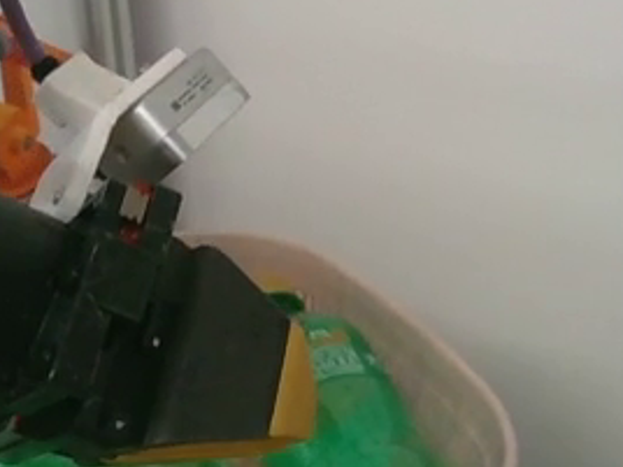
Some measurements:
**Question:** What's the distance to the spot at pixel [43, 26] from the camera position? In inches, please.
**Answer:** 28.3 inches

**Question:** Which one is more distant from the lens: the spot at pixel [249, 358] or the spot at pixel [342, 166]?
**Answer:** the spot at pixel [342, 166]

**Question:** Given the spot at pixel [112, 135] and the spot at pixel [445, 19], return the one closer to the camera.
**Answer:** the spot at pixel [112, 135]

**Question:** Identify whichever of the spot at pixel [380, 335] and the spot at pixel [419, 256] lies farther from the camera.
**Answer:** the spot at pixel [419, 256]

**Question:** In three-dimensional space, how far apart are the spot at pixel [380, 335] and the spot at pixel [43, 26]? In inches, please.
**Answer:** 18.4 inches

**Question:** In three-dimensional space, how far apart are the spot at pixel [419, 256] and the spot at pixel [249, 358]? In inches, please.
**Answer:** 18.0 inches

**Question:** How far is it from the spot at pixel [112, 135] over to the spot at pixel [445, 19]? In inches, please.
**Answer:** 15.5 inches

